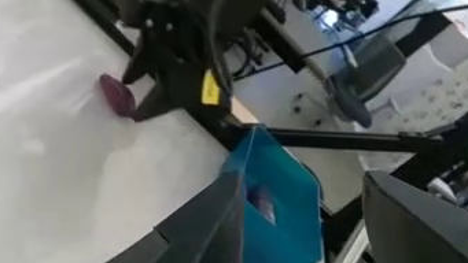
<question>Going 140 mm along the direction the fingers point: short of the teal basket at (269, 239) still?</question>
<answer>yes</answer>
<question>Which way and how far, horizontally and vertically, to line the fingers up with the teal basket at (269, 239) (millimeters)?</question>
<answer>left by 0 mm, down by 221 mm</answer>
